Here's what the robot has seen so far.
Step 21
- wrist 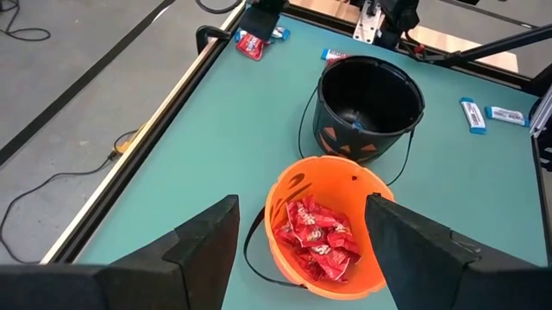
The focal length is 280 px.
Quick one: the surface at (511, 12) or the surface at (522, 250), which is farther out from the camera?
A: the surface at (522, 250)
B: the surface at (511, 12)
B
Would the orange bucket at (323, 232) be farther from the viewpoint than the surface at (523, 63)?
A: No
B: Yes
A
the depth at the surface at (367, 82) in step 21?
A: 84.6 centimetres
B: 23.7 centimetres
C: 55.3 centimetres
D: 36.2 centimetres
C
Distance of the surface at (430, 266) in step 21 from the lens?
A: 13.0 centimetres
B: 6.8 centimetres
B
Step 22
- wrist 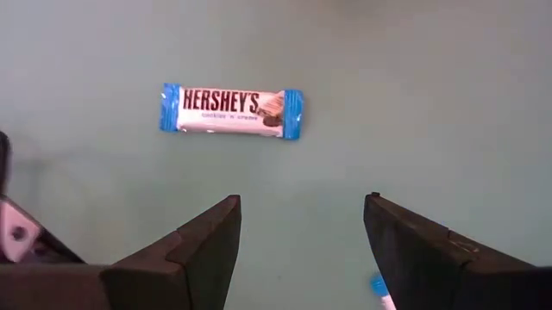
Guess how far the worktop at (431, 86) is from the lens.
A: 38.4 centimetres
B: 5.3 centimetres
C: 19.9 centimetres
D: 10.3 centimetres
C
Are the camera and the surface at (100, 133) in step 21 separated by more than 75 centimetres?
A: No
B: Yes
B
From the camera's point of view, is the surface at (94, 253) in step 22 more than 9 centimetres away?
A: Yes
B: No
A
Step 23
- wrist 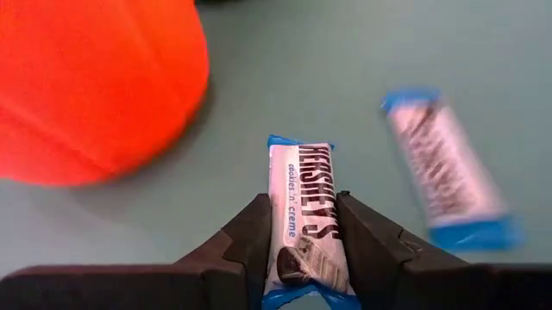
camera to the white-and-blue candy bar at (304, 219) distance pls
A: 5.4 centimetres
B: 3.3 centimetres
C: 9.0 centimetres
C
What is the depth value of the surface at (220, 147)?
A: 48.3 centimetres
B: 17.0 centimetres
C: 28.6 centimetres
B
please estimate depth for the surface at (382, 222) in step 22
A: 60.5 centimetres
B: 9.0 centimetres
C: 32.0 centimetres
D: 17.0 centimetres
B
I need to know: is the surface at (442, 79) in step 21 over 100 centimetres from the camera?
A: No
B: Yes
A
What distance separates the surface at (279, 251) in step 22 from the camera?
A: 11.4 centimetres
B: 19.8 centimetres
B
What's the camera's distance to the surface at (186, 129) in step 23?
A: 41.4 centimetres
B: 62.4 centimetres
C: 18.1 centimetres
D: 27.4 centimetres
C
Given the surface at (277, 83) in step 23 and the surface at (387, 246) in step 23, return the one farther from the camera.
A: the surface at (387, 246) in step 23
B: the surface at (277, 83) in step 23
B
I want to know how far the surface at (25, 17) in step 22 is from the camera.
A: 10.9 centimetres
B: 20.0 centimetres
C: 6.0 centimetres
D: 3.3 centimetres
B
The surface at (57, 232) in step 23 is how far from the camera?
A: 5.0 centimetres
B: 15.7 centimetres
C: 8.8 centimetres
B
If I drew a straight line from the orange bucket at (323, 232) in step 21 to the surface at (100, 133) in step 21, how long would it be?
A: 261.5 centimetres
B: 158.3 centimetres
B
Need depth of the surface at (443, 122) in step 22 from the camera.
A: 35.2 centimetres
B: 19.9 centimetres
B
